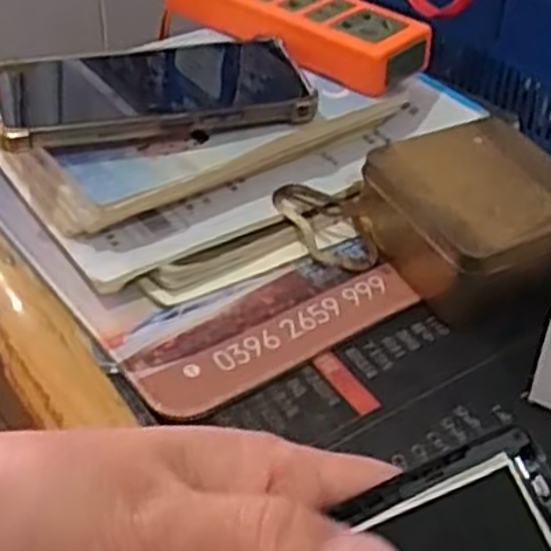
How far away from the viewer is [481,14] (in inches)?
21.83

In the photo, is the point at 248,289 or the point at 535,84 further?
the point at 535,84

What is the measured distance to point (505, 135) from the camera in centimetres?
48.0

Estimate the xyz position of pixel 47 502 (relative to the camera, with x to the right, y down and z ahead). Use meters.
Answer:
(-0.055, 0.054, 0.215)

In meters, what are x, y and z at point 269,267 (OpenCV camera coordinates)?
(-0.003, -0.004, 0.464)

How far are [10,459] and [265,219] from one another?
266mm

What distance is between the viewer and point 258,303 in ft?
1.45

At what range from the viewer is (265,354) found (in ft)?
1.37

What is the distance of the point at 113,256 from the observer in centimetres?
44.3

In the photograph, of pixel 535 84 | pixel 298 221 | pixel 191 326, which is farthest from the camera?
pixel 535 84

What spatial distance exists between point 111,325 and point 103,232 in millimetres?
53

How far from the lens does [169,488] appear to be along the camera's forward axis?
21.4 cm

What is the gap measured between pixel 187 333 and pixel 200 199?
92mm

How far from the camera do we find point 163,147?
1.568ft

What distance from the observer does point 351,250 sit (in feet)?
1.55

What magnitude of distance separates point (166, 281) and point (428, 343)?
0.429 ft

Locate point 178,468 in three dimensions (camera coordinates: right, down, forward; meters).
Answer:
(-0.024, 0.047, 0.219)

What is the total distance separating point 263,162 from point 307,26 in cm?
9.8

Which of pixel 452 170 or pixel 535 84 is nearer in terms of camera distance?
pixel 452 170

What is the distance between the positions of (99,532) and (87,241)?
0.26 m

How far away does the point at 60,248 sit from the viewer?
1.497 ft

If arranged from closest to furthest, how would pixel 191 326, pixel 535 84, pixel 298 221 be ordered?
1. pixel 191 326
2. pixel 298 221
3. pixel 535 84
